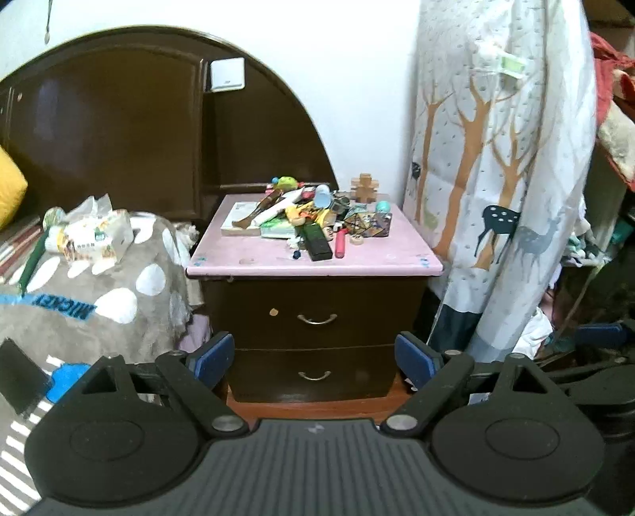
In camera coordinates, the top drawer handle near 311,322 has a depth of 22.6 inches.
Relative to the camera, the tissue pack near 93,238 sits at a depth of 16.4 inches.
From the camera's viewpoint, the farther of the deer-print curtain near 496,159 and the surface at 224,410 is the deer-print curtain near 496,159.
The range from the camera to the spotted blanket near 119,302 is 15.3 inches.
